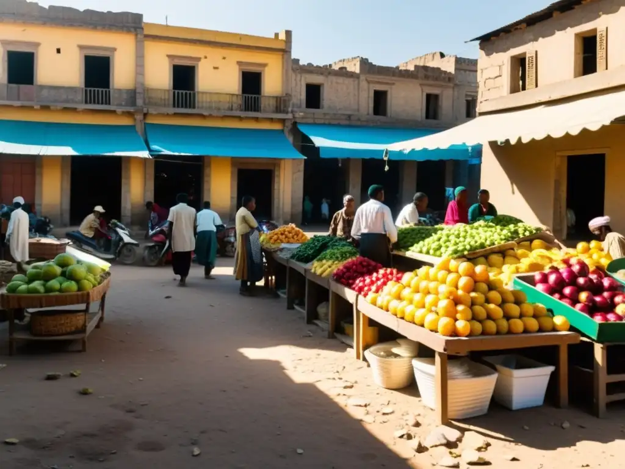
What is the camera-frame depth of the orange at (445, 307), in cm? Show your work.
Edge pixels: (446, 298), (446, 317)
Physical size parallel to the image plane ≈ 14.1 cm
Size in pixels = 317 - 298 = 19 px
Focal length ≈ 610 px
Distance from the camera = focal length * physical size / size in pixels = 610 * 14.1 / 19 = 452.7 cm
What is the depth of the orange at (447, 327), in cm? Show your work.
Edge pixels: (446, 316), (446, 336)
Physical size parallel to the image plane ≈ 14.5 cm
Size in pixels = 336 - 316 = 20 px
Distance from the camera = focal length * physical size / size in pixels = 610 * 14.5 / 20 = 442.2 cm
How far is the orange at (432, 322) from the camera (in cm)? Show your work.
Edge pixels: (433, 312), (430, 330)
Physical size parallel to the image plane ≈ 14.8 cm
Size in pixels = sqrt((433 - 430)^2 + (330 - 312)^2) = 18 px
Distance from the camera = focal length * physical size / size in pixels = 610 * 14.8 / 18 = 501.6 cm
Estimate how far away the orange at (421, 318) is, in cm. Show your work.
Edge pixels: (423, 308), (417, 325)
Physical size parallel to the image plane ≈ 15.0 cm
Size in pixels = sqrt((423 - 417)^2 + (325 - 308)^2) = 18 px
Distance from the camera = focal length * physical size / size in pixels = 610 * 15.0 / 18 = 508.3 cm
